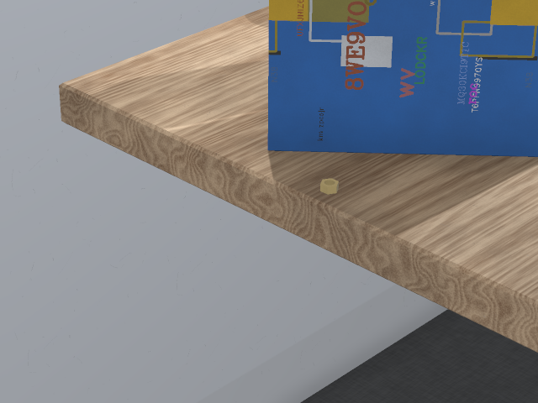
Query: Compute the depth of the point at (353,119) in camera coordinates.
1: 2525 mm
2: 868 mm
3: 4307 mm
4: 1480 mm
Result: 2: 868 mm
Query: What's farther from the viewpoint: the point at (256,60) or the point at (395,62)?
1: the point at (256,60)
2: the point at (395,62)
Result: 1: the point at (256,60)
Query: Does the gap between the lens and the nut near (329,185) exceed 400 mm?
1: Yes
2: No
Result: 1: Yes
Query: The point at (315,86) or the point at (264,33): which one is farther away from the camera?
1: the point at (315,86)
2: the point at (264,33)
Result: 2: the point at (264,33)
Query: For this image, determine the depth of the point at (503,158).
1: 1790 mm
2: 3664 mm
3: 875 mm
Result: 3: 875 mm
